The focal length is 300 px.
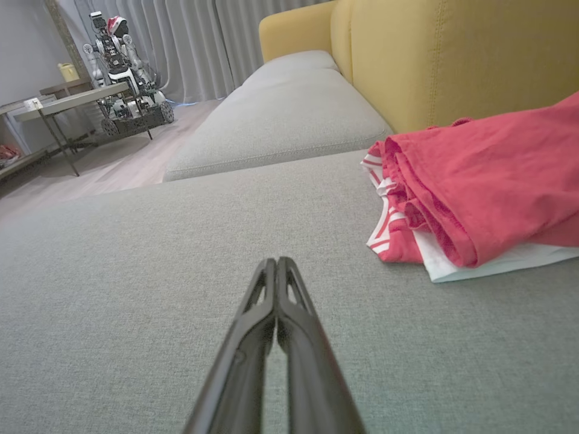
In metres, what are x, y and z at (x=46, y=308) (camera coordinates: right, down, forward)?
(-0.232, 0.088, 0.269)

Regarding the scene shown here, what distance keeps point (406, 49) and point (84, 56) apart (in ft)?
10.572

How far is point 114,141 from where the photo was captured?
2394 mm

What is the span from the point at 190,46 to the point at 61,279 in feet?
11.866

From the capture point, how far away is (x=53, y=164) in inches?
92.27

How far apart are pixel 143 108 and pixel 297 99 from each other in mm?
2339

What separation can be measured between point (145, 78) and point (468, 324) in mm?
3091

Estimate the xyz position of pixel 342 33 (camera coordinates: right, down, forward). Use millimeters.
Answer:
(292, -1006, 1642)

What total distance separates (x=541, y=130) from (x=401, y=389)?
225mm

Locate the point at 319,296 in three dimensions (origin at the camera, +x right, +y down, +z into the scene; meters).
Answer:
(0.022, 0.060, 0.226)

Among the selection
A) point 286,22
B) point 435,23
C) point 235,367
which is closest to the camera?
point 235,367

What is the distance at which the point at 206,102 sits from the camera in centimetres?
337.4

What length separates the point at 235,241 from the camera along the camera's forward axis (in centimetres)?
29.7

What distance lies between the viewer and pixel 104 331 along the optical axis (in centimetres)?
23.5

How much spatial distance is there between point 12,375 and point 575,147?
18.46 inches

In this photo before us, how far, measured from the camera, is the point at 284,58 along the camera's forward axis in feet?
7.087

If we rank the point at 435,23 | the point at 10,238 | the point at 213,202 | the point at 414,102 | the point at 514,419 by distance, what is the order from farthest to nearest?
the point at 414,102, the point at 435,23, the point at 10,238, the point at 213,202, the point at 514,419

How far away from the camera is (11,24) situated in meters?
2.203

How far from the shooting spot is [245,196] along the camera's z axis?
1.233ft

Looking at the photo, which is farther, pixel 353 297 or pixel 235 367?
pixel 353 297

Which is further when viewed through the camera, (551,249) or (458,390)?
(551,249)

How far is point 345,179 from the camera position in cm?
36.5
